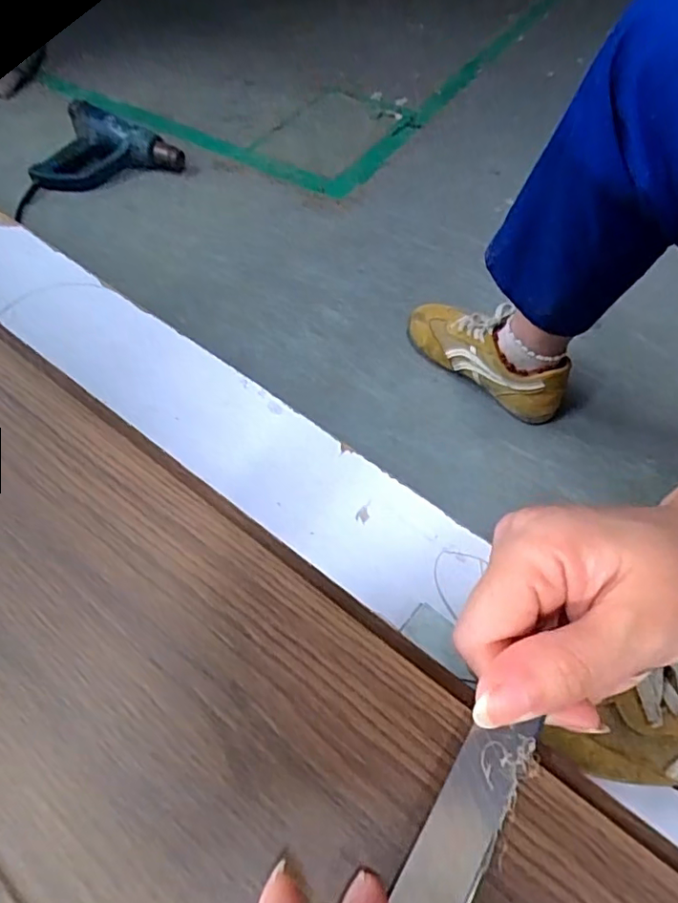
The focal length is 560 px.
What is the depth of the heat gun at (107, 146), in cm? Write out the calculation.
Edges: (29, 168), (184, 168)
Physical size ≈ 29.3 cm
Size in the image = 184 − 29 = 155 px
Depth = focal length × physical size / size in the image = 560 × 29.3 / 155 = 105.9 cm
